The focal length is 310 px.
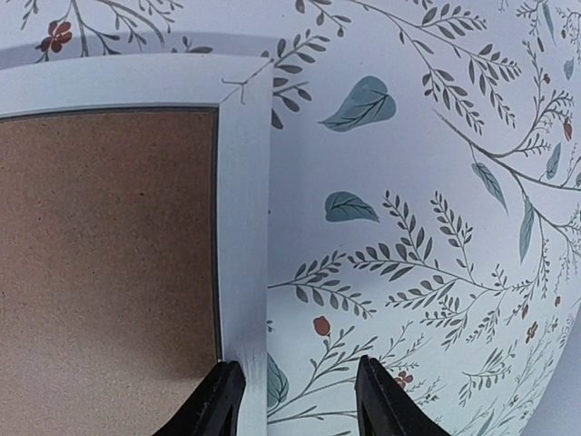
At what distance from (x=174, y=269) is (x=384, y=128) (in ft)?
0.296

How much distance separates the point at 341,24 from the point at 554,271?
217 millimetres

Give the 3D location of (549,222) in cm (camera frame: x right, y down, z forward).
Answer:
(17.0, 0.4, 15.6)

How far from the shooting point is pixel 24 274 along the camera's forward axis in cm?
7.7

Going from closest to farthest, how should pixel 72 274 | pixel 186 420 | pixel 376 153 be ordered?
1. pixel 186 420
2. pixel 72 274
3. pixel 376 153

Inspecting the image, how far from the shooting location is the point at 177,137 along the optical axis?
0.279 feet

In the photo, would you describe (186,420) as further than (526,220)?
No

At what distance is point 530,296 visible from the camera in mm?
162

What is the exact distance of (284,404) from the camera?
0.122 meters

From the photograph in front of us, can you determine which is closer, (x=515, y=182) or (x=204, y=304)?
(x=204, y=304)

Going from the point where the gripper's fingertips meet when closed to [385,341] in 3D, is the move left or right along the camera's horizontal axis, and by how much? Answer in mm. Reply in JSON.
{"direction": "right", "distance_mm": 41}

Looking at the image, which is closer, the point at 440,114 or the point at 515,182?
the point at 440,114

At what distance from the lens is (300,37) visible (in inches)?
3.85

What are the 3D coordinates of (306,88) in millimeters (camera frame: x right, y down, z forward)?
(5, -44, 102)

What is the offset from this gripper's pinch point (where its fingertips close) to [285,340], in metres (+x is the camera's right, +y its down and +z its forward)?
(-0.004, -0.004, 0.022)

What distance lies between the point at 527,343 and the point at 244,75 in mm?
254

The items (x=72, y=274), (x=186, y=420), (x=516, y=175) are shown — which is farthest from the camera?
(x=516, y=175)

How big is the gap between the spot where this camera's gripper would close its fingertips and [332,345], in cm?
3.3

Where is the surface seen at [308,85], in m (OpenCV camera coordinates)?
(0.006, -0.046, 0.102)

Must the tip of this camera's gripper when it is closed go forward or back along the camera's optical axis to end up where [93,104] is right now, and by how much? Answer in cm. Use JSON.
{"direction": "back", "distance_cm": 2.2}

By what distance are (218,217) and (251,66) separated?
0.046 meters

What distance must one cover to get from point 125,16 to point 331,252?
11.4 cm

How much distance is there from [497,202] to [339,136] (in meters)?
0.096

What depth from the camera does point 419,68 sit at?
0.112 meters

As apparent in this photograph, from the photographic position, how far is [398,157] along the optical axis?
0.379 feet

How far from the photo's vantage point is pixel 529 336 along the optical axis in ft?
0.567

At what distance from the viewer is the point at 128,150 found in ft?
0.266
